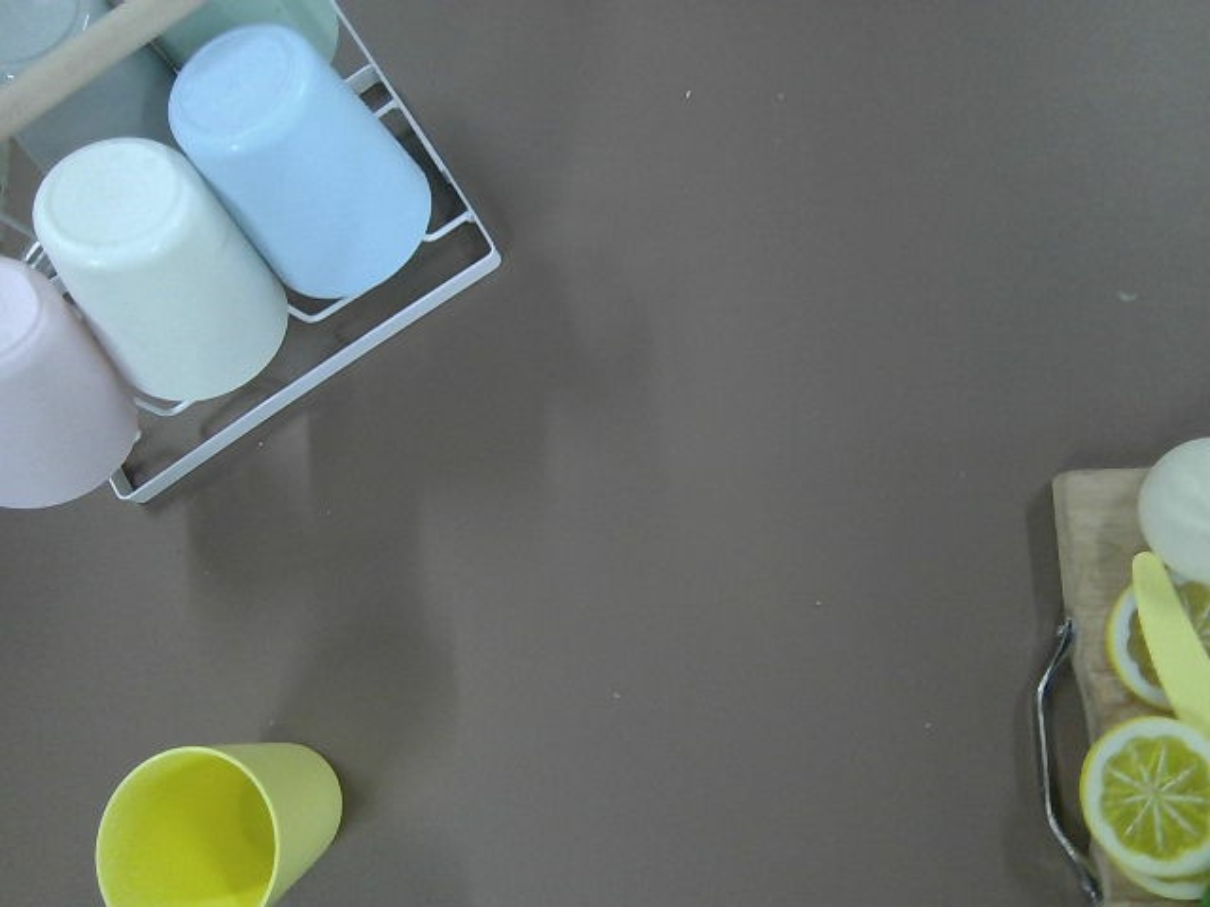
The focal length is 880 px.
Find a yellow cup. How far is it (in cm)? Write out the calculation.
Position in the image: (212, 826)
Edge pixels: (101, 824), (337, 824)
Size in pixels = 337 - 101 = 236 px
True size ≈ 9.5 cm
Distance from the camera = focal length * true size / size in pixels = 880 * 9.5 / 236 = 35.4 cm
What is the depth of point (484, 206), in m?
0.45
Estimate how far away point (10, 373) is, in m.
0.31
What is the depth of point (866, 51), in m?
0.44
